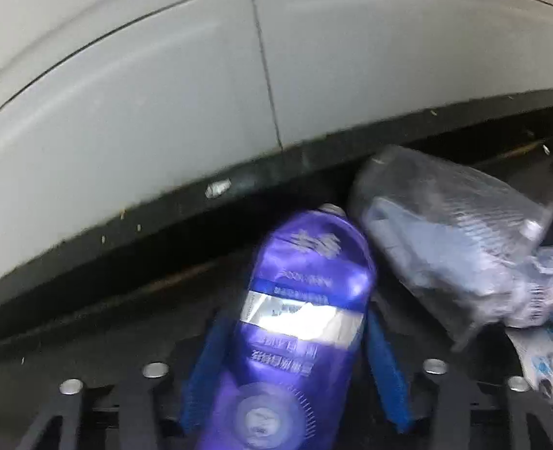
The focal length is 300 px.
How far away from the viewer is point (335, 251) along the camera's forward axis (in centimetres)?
12.1

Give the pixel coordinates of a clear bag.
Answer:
[450, 232]

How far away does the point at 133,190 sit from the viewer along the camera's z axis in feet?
0.357

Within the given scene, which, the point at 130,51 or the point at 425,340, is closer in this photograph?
the point at 130,51

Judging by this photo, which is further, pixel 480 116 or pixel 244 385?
pixel 480 116

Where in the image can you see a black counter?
[95,324]

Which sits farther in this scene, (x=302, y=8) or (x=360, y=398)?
(x=360, y=398)

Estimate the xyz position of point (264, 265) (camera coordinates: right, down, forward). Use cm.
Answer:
(-0.5, 1.7, 12.4)

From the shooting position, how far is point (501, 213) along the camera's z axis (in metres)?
0.092

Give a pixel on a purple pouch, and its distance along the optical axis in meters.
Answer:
[285, 358], 0.104 meters

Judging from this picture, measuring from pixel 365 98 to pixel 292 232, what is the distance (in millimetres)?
65

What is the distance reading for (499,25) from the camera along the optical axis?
8.7cm

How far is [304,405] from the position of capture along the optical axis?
96mm

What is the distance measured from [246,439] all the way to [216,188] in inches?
4.01

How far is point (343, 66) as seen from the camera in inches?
3.77

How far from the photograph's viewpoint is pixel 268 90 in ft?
0.315

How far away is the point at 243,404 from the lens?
99mm

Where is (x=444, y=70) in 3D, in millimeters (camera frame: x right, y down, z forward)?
(75, -71, 106)

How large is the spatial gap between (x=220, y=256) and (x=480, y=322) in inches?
4.75
